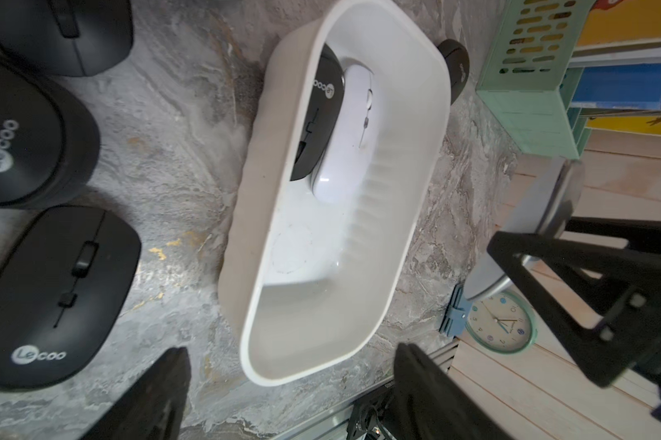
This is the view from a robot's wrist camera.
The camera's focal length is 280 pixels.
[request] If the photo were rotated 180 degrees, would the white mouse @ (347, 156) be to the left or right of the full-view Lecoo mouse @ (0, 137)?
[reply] Left
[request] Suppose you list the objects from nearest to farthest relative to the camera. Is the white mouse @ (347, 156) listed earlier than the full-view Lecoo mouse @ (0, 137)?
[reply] No
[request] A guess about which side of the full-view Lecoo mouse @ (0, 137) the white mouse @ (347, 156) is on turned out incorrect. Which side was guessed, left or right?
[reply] Left
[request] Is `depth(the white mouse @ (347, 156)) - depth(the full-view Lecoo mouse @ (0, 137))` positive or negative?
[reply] Positive
